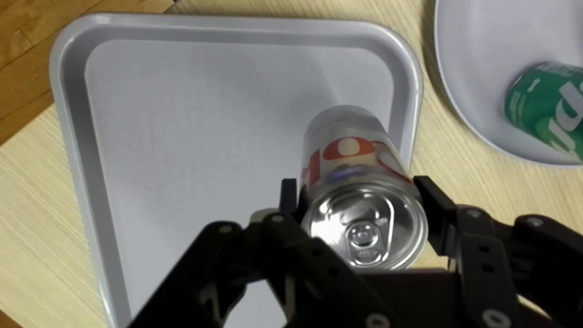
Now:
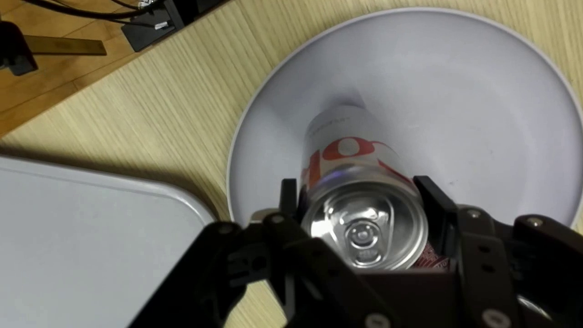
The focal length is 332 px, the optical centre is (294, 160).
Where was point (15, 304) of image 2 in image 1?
[184, 201]
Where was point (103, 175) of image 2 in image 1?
[298, 21]
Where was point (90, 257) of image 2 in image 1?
[266, 133]
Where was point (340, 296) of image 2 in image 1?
on the gripper
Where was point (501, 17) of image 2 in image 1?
out of view
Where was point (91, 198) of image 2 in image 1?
[272, 61]
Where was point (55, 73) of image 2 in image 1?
hidden
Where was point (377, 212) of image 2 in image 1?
moved
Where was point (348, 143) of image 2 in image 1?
moved
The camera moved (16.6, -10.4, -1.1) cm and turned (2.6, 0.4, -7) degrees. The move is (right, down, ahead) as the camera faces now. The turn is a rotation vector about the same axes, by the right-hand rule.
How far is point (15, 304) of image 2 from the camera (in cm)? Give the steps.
Same point in image 1: (184, 201)
Lens distortion: small
With the camera's turn undone = (184, 201) rotated by (-2.6, -0.4, 7) degrees = (176, 202)
Parallax in x = 176 - 15 = 161 px
Pixels from centre = 176 - 294 = -118 px
Depth = (focal length * move right - pixels from centre * move ahead) / parallax = (332 * 16.6 - (-118) * (-1.1)) / 161 = (5511.2 - 129.8) / 161 = 5381.4 / 161 = 33.4 cm
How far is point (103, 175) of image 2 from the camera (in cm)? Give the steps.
Same point in image 1: (298, 21)
Lens distortion: small
With the camera's turn undone = (298, 21) rotated by (-2.6, -0.4, 7) degrees = (311, 40)
Parallax in x = 311 - 103 = 208 px
Pixels from centre = 311 - 294 = 17 px
Depth = (focal length * move right - pixels from centre * move ahead) / parallax = (332 * 16.6 - 17 * (-1.1)) / 208 = (5511.2 - (-18.7)) / 208 = 5529.9 / 208 = 26.6 cm
